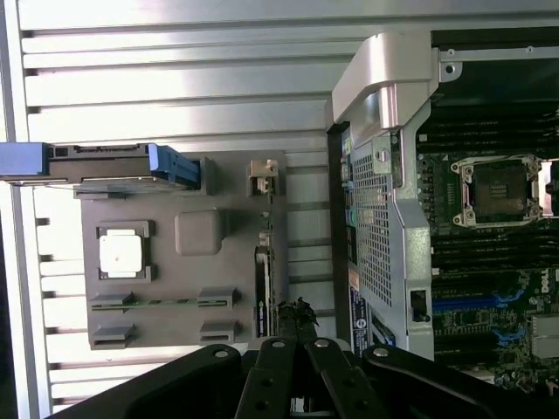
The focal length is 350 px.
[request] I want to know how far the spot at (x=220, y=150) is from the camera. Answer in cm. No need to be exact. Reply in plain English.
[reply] The spot at (x=220, y=150) is at a depth of 37 cm.
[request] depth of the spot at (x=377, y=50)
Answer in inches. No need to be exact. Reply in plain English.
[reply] From the viewpoint of this photo, the spot at (x=377, y=50) is 8 in away.
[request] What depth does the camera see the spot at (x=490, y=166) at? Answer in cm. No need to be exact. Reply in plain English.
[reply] Looking through the camera, the spot at (x=490, y=166) is about 36 cm away.
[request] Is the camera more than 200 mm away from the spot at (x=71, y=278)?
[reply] yes
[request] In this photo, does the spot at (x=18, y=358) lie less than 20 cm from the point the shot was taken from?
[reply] no
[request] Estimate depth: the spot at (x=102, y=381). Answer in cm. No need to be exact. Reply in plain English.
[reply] Along the camera's viewing axis, the spot at (x=102, y=381) is 38 cm out.
